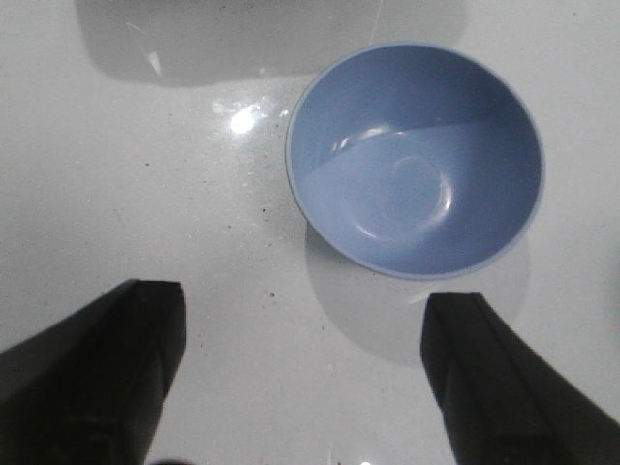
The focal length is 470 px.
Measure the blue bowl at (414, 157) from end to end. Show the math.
True span ≈ 13.2 cm
Opposite edges: (286, 161), (542, 161)
Span in the image = 542 − 286 = 256 px
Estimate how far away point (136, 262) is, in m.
0.282
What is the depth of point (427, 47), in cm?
27.0
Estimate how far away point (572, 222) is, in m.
0.294
